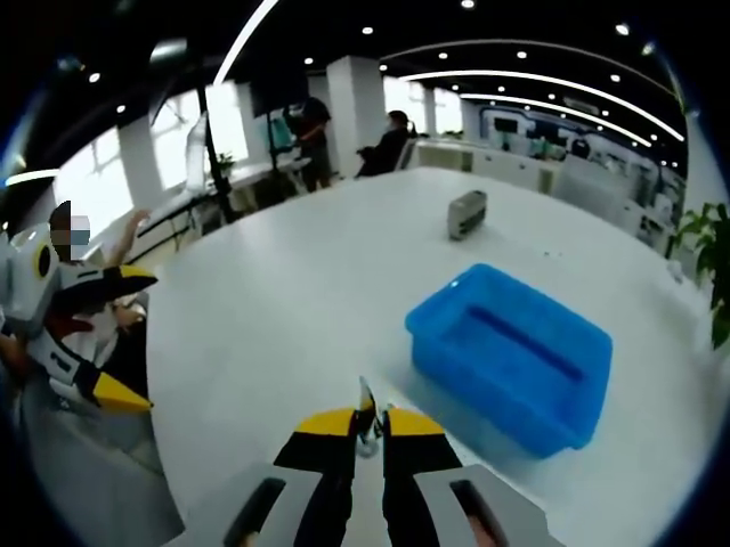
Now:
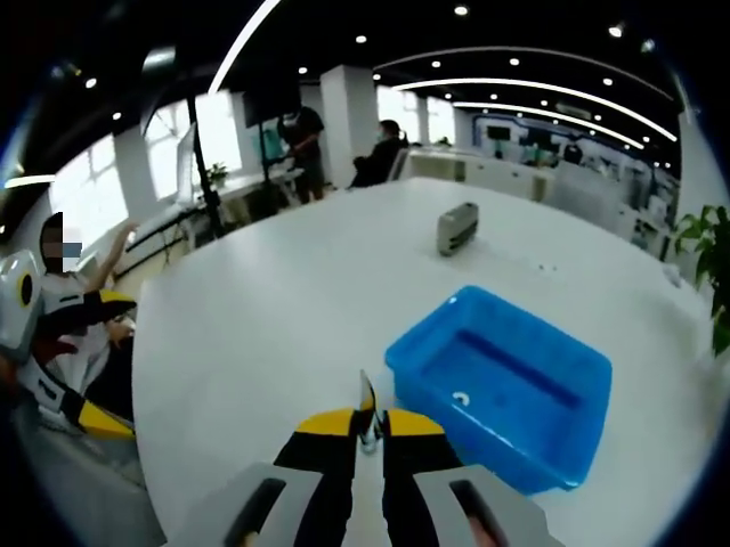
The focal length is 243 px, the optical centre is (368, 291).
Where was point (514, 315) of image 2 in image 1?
[521, 290]
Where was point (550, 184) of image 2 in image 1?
[557, 177]
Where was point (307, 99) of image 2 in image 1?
[314, 90]
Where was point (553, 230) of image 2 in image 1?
[558, 220]
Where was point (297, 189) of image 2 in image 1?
[303, 178]
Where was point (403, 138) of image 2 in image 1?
[411, 129]
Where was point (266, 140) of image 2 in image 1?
[274, 130]
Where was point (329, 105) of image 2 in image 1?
[335, 95]
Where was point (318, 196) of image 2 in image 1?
[325, 185]
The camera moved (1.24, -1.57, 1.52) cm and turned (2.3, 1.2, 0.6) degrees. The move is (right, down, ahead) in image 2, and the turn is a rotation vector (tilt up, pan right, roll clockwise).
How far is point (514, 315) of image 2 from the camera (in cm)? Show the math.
In image 1: (521, 290)
Lens distortion: too large to triangulate
Depth ≈ 19.2 cm
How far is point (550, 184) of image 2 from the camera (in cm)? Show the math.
In image 1: (557, 177)
Lens distortion: too large to triangulate
Depth ≈ 198.0 cm
